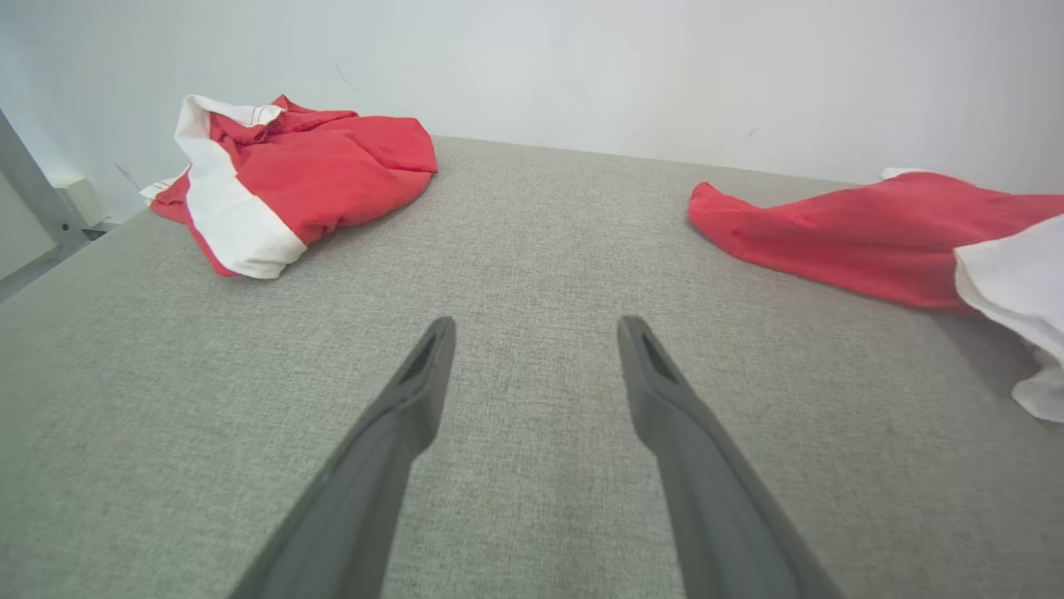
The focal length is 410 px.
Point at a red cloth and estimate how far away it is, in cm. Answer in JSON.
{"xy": [866, 240], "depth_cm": 23.1}
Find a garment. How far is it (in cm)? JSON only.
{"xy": [301, 171], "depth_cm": 25.5}
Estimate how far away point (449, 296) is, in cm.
22.8
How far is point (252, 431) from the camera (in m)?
0.171
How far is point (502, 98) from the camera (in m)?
0.578
